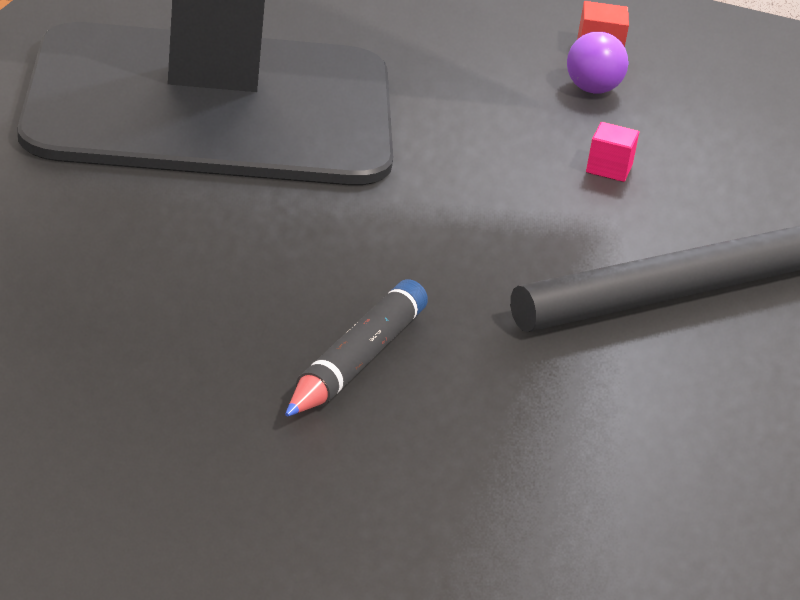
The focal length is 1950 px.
**Is the marker small enough across to fit a 3 cm opening? (Y/N)**
Y

**Please work out how wide the block @ (612, 151) is. Measure in centimeters.**
~2.6 cm

**Could you tell me the width of the ball? Measure in centimeters.**
~3.8 cm

**Looking at this photo, what's the depth of the block @ (612, 151)? Measure in centimeters.**
~116.9 cm

**Q: distance between the ball @ (597, 62) and the block @ (612, 151)? Measure in centimeters.**
~10.1 cm

